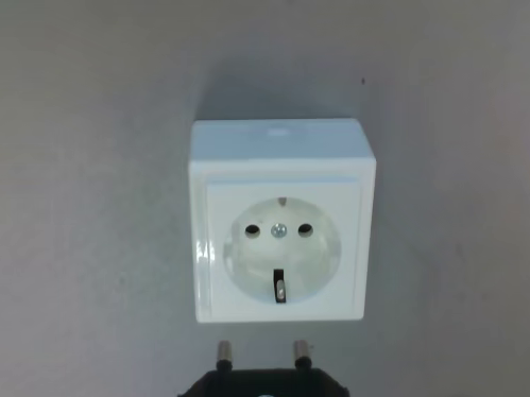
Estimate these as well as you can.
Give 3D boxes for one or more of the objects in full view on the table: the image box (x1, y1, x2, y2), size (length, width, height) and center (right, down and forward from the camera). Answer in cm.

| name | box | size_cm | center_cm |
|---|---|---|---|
| white power socket | [189, 119, 376, 323] | [6.0, 5.9, 5.1] | [0.5, 0.6, 23.7] |

